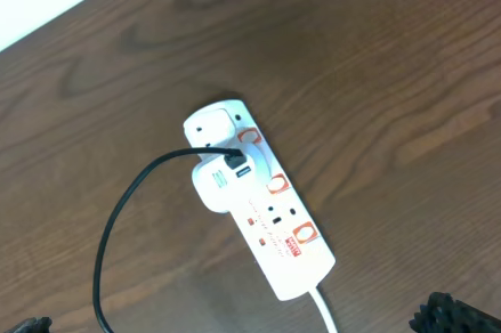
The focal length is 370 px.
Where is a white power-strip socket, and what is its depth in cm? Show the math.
Pixel: (259, 197)
Endpoints: (199, 110), (306, 292)
Size in the image = sqrt((306 - 199)^2 + (292 - 110)^2) = 211 px
Actual size ≈ 20.7 cm
Distance from the camera = focal length * actual size / size in the image = 370 * 20.7 / 211 = 36.3 cm
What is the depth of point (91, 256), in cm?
40.7
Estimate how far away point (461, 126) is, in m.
0.368
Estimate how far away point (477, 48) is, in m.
0.375
